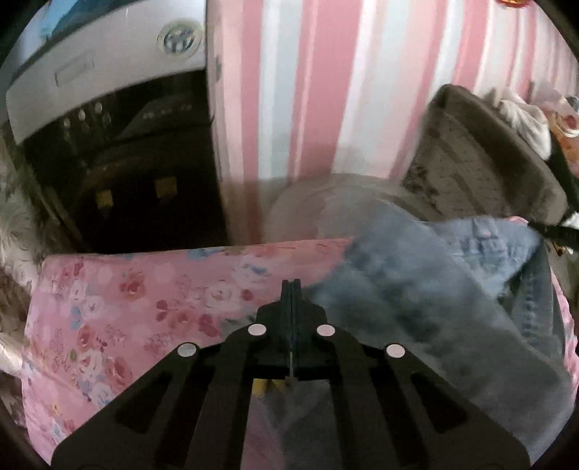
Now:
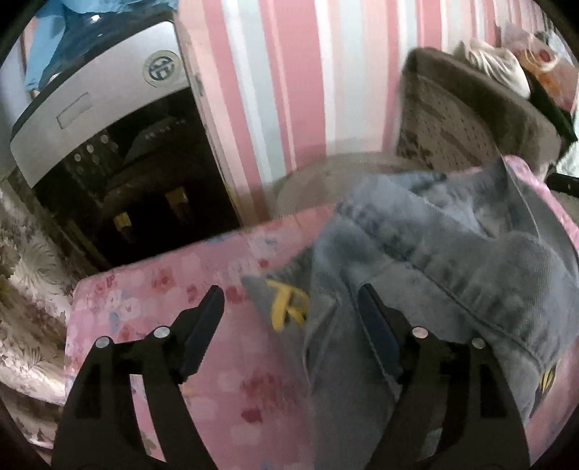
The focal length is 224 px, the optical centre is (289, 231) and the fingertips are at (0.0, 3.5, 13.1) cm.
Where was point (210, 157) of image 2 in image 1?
[211, 149]
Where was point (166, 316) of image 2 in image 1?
[129, 328]
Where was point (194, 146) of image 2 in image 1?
[195, 135]
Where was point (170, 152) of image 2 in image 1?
[169, 137]
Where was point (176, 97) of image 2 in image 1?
[188, 76]
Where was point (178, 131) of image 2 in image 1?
[181, 117]
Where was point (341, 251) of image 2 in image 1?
[345, 312]
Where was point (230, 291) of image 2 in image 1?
[205, 320]
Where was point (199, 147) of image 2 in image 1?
[200, 136]
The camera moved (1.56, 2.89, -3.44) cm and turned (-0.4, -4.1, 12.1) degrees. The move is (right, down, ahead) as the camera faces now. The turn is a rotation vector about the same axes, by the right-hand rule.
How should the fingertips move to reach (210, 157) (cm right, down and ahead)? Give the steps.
In image 1: (211, 149)
Lens distortion: too large to triangulate
Depth by eye ≈ 31.1 cm
Right of the camera ≈ -11.8 cm
Down from the camera ≈ -11.3 cm
From the fingertips = (right, down, depth) - fingertips = (-11.8, -11.3, 31.1) - (0.0, 3.5, 13.1) = (-11.8, -14.8, 18.0) cm
Between the fingers? no
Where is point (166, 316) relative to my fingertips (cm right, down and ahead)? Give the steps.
In image 1: (129, 328)
Lens distortion: too large to triangulate
Depth by eye ≈ 20.4 cm
Right of the camera ≈ -13.3 cm
Down from the camera ≈ 9.2 cm
From the fingertips = (right, down, depth) - fingertips = (-13.3, 9.2, 20.4) - (0.0, 3.5, 13.1) = (-13.3, 5.7, 7.3) cm
Between the fingers? no
